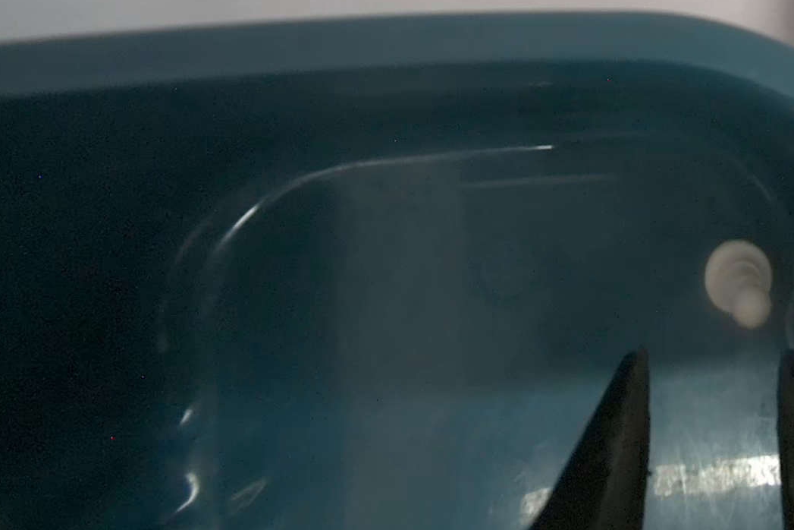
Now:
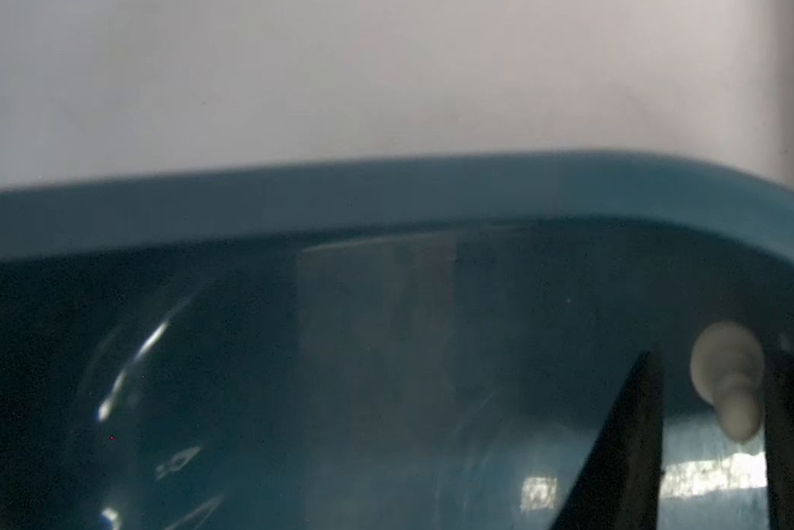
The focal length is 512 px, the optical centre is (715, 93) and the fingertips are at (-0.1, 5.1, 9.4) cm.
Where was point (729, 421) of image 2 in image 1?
[742, 312]
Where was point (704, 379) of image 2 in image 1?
[717, 285]
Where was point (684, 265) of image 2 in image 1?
[697, 186]
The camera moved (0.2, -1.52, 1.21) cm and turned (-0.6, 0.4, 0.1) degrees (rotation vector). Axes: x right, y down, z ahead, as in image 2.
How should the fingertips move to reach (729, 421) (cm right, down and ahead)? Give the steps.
Match in image 1: (742, 312)
Lens distortion: small
Corrected for the turn = (742, 312) rotated by (0.6, -0.4, -0.1) degrees = (739, 306)
Disparity in y = 306 − 421 = -115 px
Pixels from centre = 306 − 93 = 213 px
Depth = (focal length × move down − pixels from centre × move ahead) ÷ disparity = (512 × (-1.52) − 213 × 1.21) ÷ (-115) = (-778.24 − 257.73) ÷ (-115) = -1035.97 ÷ (-115) = 9.0 cm
Right of the camera ≈ 0.2 cm
Down from the camera ≈ 5.4 cm
From the fingertips = (right, down, depth) − fingertips = (0.2, 5.4, 9.0) − (-0.1, 5.1, 9.4) = (0.3, 0.3, -0.4) cm
Between the fingers? yes
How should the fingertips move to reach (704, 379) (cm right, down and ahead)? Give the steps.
Match in image 1: (717, 285)
Lens distortion: small
Corrected for the turn = (717, 285) rotated by (0.6, -0.4, -0.1) degrees = (714, 279)
Disparity in y = 279 − 379 = -100 px
Pixels from centre = 279 − 93 = 186 px
Depth = (focal length × move down − pixels from centre × move ahead) ÷ disparity = (512 × (-1.52) − 186 × 1.21) ÷ (-100) = (-778.24 − 225.06) ÷ (-100) = -1003.3 ÷ (-100) = 10.0 cm
Right of the camera ≈ -0.2 cm
Down from the camera ≈ 5.2 cm
From the fingertips = (right, down, depth) − fingertips = (-0.2, 5.2, 10.0) − (-0.1, 5.1, 9.4) = (-0.1, 0.1, 0.6) cm
Between the fingers? yes
